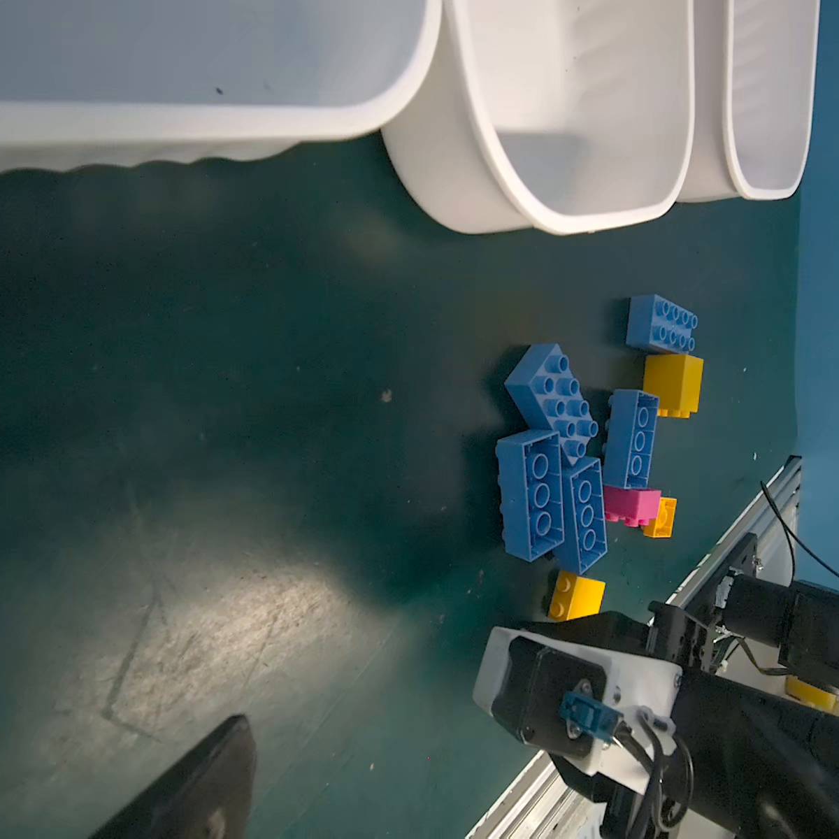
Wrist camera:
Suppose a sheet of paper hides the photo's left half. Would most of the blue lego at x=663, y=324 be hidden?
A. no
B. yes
A.
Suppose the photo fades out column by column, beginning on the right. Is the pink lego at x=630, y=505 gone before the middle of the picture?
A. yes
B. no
A.
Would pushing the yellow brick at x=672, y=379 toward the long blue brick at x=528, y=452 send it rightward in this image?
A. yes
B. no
B.
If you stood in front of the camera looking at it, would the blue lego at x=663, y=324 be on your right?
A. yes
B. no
B.
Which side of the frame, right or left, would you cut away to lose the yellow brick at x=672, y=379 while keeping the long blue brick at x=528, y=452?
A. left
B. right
B.
